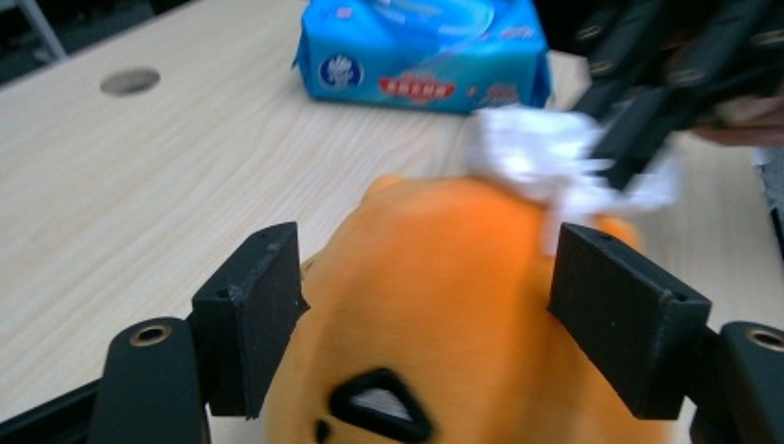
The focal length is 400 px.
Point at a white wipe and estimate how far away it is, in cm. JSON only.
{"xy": [529, 147], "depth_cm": 12.5}
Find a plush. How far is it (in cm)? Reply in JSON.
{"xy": [433, 357], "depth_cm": 10.6}
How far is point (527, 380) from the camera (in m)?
0.095
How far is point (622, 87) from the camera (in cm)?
14.0
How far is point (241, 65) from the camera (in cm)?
38.3
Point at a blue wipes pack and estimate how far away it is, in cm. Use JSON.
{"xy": [426, 54], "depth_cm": 30.2}
